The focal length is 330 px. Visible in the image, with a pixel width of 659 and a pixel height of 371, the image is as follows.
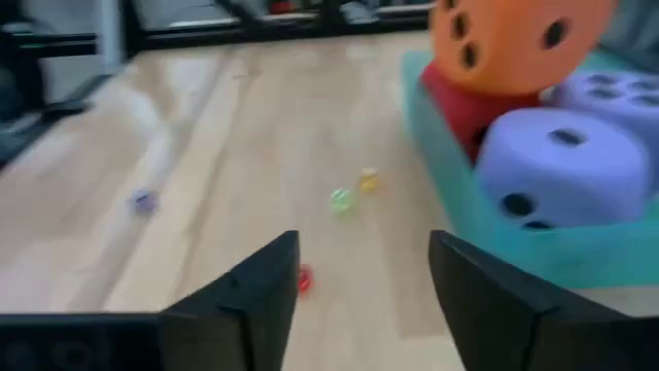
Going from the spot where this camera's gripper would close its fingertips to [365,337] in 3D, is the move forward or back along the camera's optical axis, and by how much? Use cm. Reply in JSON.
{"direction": "forward", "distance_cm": 8.7}

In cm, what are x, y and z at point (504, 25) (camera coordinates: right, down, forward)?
(9.8, -9.2, 18.9)

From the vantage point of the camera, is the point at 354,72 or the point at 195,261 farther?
the point at 354,72

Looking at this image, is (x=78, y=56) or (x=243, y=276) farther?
(x=78, y=56)

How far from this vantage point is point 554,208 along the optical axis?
183 mm

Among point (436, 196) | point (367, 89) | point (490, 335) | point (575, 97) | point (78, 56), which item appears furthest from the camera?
point (78, 56)

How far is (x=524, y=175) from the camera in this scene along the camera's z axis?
0.601ft

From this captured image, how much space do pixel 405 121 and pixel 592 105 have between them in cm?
17.7

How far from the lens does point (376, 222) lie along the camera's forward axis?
0.859 ft

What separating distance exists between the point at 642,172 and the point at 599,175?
2.5 cm

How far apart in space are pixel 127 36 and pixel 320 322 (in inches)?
24.29

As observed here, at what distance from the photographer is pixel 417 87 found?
0.315 m

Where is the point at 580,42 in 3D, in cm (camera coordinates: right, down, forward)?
(14.7, -8.5, 19.6)

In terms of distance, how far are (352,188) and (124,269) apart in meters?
0.187

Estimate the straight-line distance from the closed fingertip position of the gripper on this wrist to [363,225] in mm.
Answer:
152

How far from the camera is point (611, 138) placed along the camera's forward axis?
18.2cm

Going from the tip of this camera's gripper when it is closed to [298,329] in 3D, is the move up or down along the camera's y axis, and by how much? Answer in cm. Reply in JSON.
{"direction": "down", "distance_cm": 6.8}

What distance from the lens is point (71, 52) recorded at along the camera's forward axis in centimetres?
62.8

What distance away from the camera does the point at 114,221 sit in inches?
11.05

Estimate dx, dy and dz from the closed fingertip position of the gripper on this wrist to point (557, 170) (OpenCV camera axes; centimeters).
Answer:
(10.8, -2.7, 6.5)

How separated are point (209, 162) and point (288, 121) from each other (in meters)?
0.102

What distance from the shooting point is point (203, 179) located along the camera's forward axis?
31.3 cm

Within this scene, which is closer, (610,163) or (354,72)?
(610,163)

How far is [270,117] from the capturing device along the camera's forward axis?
1.281 feet

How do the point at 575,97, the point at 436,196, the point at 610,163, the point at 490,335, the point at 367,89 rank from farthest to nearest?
1. the point at 367,89
2. the point at 436,196
3. the point at 575,97
4. the point at 610,163
5. the point at 490,335

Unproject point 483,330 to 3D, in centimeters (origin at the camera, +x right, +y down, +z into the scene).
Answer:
(3.4, 3.2, 7.5)

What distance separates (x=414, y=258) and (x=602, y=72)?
19.4 centimetres
